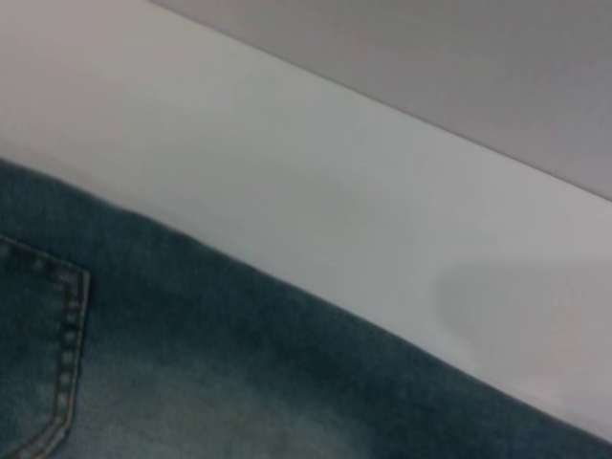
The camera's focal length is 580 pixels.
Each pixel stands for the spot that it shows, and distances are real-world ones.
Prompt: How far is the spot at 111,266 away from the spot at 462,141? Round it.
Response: 18 cm

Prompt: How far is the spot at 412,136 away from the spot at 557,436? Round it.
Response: 15 cm

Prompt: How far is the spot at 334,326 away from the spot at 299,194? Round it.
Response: 7 cm

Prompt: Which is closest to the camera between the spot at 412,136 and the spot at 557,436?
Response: the spot at 557,436

